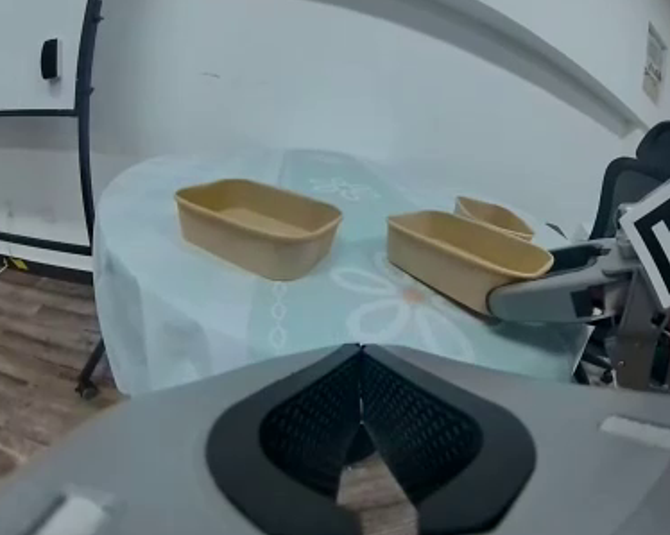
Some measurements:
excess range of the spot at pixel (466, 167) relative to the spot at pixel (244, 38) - 40 cm.
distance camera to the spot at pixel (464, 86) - 93 cm.
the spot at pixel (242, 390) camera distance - 7 cm.
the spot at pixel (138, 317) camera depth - 22 cm.
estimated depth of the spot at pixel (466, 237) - 31 cm.
